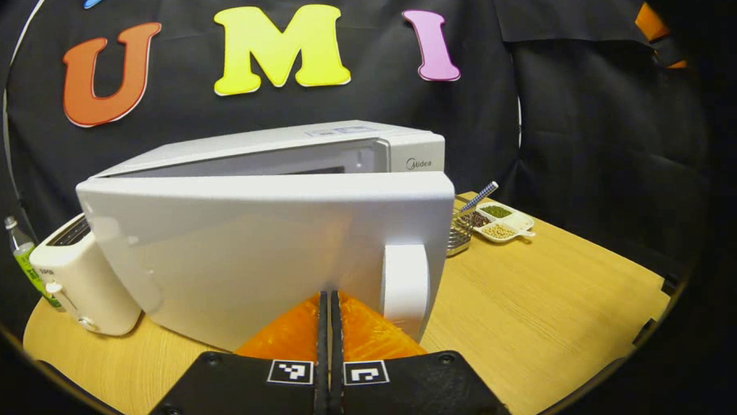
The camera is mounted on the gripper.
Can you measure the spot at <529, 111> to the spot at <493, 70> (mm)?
219 mm
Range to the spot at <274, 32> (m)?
0.466 m
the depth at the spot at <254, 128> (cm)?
53.4 cm
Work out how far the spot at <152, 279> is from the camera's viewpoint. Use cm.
15.8 cm
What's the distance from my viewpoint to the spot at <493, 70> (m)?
0.728 m
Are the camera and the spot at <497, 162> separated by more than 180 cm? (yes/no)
no
